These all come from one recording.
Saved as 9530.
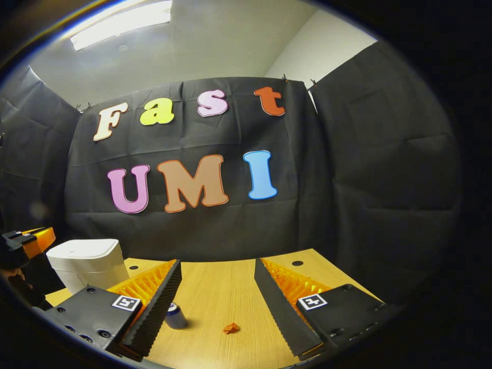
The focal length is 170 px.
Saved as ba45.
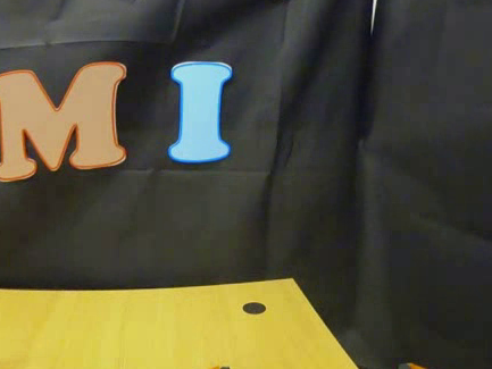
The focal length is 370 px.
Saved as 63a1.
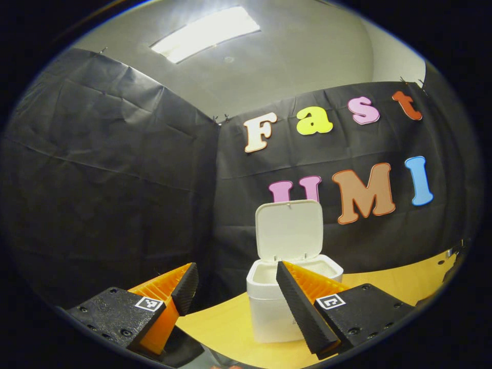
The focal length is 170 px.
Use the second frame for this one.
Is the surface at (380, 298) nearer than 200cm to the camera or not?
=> yes
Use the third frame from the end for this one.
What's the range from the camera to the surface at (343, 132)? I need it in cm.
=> Looking through the camera, the surface at (343, 132) is about 94.0cm away.
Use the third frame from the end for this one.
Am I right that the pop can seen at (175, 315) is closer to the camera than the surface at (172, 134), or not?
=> yes
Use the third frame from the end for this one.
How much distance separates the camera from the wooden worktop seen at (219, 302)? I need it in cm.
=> The camera is separated from the wooden worktop seen at (219, 302) by 41.7cm.
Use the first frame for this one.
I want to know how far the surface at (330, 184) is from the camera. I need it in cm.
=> The surface at (330, 184) sits 105.8cm from the camera.
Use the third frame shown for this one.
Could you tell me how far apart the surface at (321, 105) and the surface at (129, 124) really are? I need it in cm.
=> Straight-line distance, the surface at (321, 105) to the surface at (129, 124): 110.0cm.
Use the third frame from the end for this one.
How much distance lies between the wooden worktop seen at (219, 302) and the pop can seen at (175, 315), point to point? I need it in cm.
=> distance from the wooden worktop seen at (219, 302) to the pop can seen at (175, 315) is roughly 20.0cm
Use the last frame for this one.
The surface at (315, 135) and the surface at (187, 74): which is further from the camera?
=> Between the surface at (315, 135) and the surface at (187, 74), the one lying at greater depth is the surface at (187, 74).
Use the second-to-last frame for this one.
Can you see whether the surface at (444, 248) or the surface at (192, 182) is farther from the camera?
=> Of the surface at (444, 248) and the surface at (192, 182), the one farther from the camera is the surface at (192, 182).
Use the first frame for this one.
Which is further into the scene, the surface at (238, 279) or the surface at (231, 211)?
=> Between the surface at (231, 211) and the surface at (238, 279), the one that lies farther from the camera is the surface at (231, 211).
